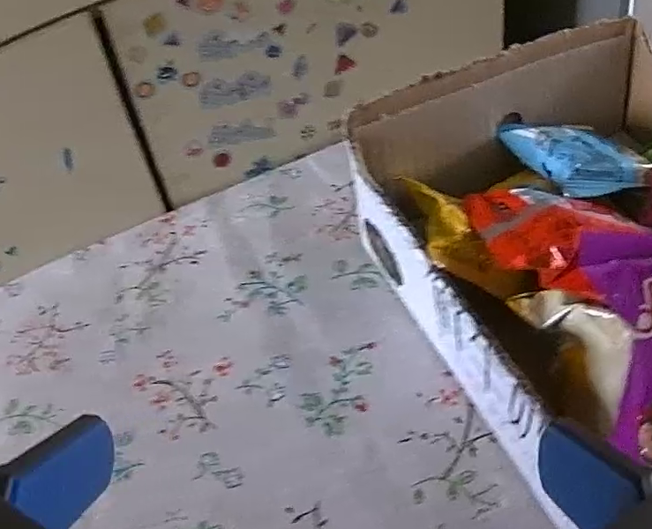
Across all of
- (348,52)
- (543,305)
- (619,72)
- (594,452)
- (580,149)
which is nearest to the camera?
(594,452)

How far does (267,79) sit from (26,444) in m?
0.252

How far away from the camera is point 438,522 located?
0.816 ft

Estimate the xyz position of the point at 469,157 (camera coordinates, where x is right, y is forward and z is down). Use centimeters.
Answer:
(7.6, 33.8, -5.7)

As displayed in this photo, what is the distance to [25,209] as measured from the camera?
1.212 ft

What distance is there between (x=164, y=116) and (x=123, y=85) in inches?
1.28

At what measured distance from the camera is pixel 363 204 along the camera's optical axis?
0.321m

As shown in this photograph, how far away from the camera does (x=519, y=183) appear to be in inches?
13.00

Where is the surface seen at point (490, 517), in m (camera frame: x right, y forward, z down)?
(0.067, 0.247, 0.102)

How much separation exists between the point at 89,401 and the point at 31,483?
0.238 m

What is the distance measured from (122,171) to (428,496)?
0.260 m

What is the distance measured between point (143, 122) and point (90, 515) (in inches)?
8.71

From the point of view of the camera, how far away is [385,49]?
411 mm

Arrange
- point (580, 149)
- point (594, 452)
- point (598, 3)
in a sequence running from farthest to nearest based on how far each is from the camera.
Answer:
1. point (598, 3)
2. point (580, 149)
3. point (594, 452)

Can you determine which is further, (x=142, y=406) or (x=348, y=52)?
(x=348, y=52)

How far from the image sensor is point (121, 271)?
0.388 metres

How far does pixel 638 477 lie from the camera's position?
9.2 centimetres

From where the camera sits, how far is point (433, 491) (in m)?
0.259

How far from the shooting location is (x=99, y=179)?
38.0 cm

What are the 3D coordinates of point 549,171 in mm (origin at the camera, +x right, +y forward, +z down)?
(111, 311, -46)

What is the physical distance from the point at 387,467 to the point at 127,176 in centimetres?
23.7

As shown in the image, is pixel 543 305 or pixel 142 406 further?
pixel 142 406
